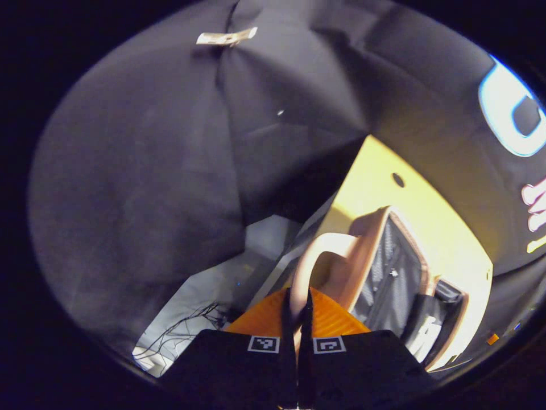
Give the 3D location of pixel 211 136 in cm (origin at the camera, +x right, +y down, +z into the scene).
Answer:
(-15.0, -18.2, 39.0)

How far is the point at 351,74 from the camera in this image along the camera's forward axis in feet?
1.011

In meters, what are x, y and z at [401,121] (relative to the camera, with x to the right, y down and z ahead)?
(0.337, -0.268, 0.355)

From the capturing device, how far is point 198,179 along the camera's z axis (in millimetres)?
441

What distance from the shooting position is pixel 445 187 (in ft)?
1.308

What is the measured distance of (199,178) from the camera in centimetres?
44.3

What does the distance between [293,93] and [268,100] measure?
0.067 m

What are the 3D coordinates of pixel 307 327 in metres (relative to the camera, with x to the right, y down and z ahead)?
(0.016, 0.075, 0.077)

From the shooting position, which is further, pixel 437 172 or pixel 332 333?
pixel 437 172

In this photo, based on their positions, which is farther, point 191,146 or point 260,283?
point 260,283

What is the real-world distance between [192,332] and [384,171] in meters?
1.424

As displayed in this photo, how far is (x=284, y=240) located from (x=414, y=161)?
0.963 m

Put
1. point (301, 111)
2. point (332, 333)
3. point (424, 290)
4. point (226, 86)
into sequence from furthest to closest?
point (301, 111) → point (226, 86) → point (424, 290) → point (332, 333)

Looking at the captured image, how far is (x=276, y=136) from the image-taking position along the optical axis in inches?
21.14

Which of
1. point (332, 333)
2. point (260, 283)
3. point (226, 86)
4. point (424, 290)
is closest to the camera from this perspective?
point (332, 333)

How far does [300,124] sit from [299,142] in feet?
0.251

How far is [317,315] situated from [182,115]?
0.410 meters

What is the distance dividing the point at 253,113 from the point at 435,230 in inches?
25.24

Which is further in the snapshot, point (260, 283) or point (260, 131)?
point (260, 283)

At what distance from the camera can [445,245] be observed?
13.93 inches

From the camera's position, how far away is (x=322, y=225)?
1.079 ft

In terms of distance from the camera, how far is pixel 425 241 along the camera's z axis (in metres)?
0.348

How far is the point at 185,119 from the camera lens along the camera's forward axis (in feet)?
1.017
